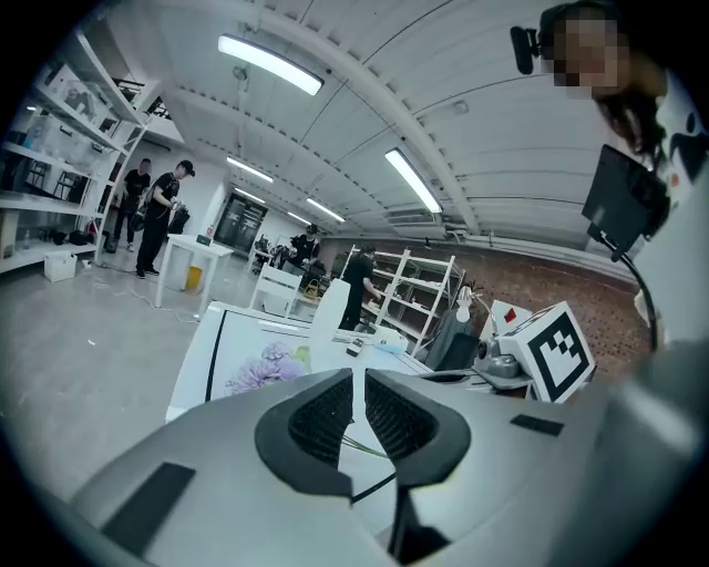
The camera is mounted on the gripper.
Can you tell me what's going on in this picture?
A fisheye view past a gripper's two dark fingers shows a white table with purple flowers on it, in a workshop-like room where several people in dark clothes stand among white shelves and tables.
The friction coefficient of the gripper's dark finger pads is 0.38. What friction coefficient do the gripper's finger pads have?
The finger pads have a friction coefficient of 0.38.
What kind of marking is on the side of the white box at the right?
It has a black-and-white square marker with a blocky pattern, like a fiducial tag.
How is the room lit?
It is lit by long, bright white light fixtures on the ceiling.
What's the depth to the bloom at (271, 363)? No need to be exact.
~0.2 m.
